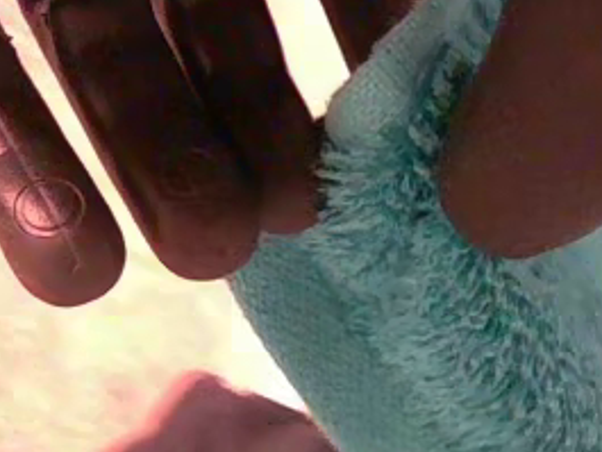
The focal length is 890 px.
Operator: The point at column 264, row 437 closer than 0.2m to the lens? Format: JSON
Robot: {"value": false}
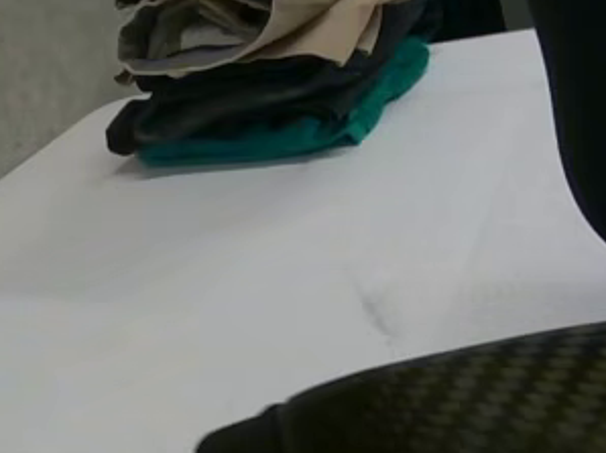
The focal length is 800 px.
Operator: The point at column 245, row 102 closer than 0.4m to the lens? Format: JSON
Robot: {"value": false}
